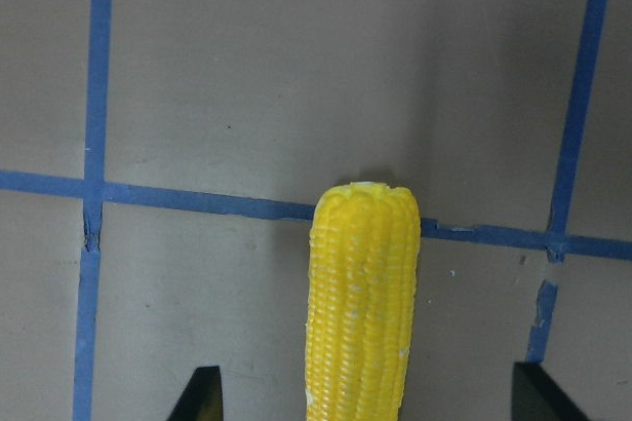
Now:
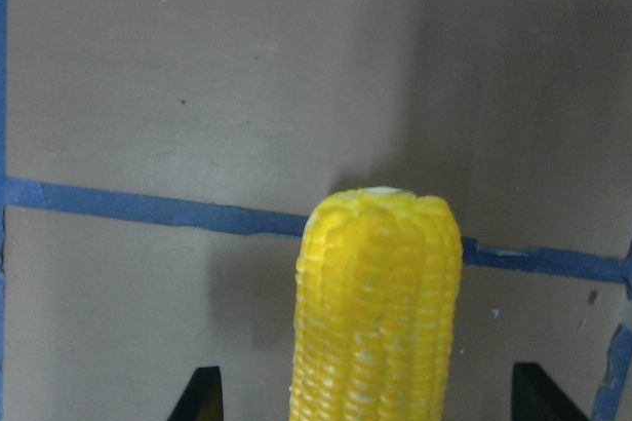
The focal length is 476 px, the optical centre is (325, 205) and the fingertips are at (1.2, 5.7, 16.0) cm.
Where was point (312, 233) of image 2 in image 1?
[320, 211]
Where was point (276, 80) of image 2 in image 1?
[293, 111]
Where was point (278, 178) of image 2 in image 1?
[295, 178]
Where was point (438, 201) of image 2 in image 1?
[405, 190]
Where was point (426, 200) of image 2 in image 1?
[396, 190]
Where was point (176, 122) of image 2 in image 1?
[224, 141]
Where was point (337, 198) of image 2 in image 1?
[336, 189]
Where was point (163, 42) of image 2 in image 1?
[215, 87]
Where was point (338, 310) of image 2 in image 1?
[337, 259]
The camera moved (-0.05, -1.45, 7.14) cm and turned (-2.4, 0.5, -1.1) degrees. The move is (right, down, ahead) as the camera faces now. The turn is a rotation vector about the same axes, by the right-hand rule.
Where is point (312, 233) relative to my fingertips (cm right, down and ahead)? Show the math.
Same point in image 1: (320, 211)
Lens distortion: small
Corrected for the turn = (320, 211) rotated by (2.4, -0.5, 1.1) degrees = (316, 191)
Shift in y = 191 - 233 = -42 px
Pixels from centre = 191 - 205 = -14 px
Depth = (focal length * move down - pixels from centre * move ahead) / shift = (476 * (-1.45) - (-14) * 7.14) / (-42) = (-690.2 - (-99.96)) / (-42) = -590.24 / (-42) = 14.1 cm
Right of the camera = (x - centre x) * depth / focal length = (312 - 325) * 14.1 / 476 = -0.4 cm
Down from the camera = (y - centre y) * depth / focal length = (233 - 205) * 14.1 / 476 = 0.8 cm
From the fingertips = (right, down, depth) - fingertips = (-0.4, 0.8, 14.1) - (1.2, 5.7, 16.0) = (-1.6, -4.9, -1.9) cm
Is that point where the fingertips would close? no
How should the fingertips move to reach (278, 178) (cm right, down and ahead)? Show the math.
Same point in image 1: (295, 178)
Lens distortion: small
Corrected for the turn = (295, 178) rotated by (2.4, -0.5, 1.1) degrees = (291, 157)
Shift in y = 157 - 178 = -21 px
Pixels from centre = 157 - 205 = -48 px
Depth = (focal length * move down - pixels from centre * move ahead) / shift = (476 * (-1.45) - (-48) * 7.14) / (-21) = (-690.2 - (-342.72)) / (-21) = -347.48 / (-21) = 16.5 cm
Right of the camera = (x - centre x) * depth / focal length = (278 - 325) * 16.5 / 476 = -1.6 cm
Down from the camera = (y - centre y) * depth / focal length = (178 - 205) * 16.5 / 476 = -0.9 cm
From the fingertips = (right, down, depth) - fingertips = (-1.6, -0.9, 16.5) - (1.2, 5.7, 16.0) = (-2.8, -6.6, 0.5) cm
Is that point where the fingertips would close? no
